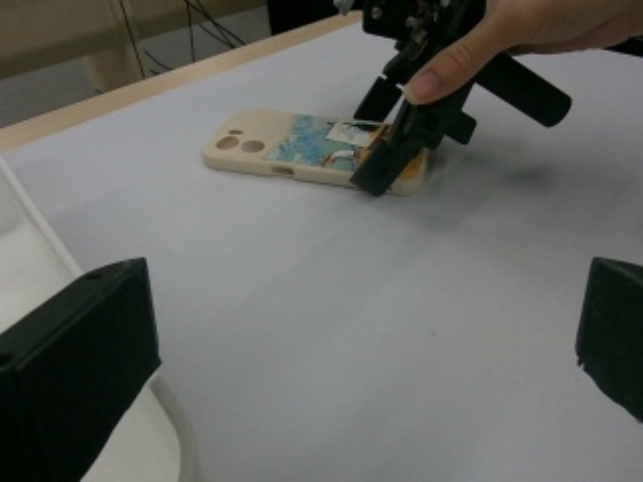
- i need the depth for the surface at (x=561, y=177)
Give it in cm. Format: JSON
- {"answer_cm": 31.7}
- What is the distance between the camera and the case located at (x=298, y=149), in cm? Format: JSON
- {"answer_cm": 32.7}
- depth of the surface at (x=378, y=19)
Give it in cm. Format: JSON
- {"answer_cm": 25.8}
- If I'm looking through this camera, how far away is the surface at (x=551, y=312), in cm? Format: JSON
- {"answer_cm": 22.8}
